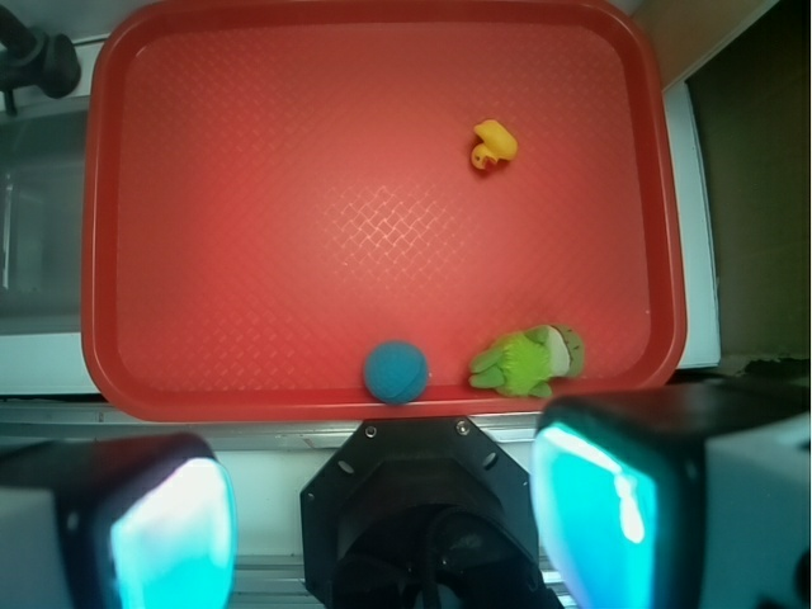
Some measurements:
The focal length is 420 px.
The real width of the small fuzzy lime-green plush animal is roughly 4.0 centimetres.
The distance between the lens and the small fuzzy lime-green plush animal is 25.8 centimetres.
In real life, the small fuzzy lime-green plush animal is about 7.1 centimetres long.
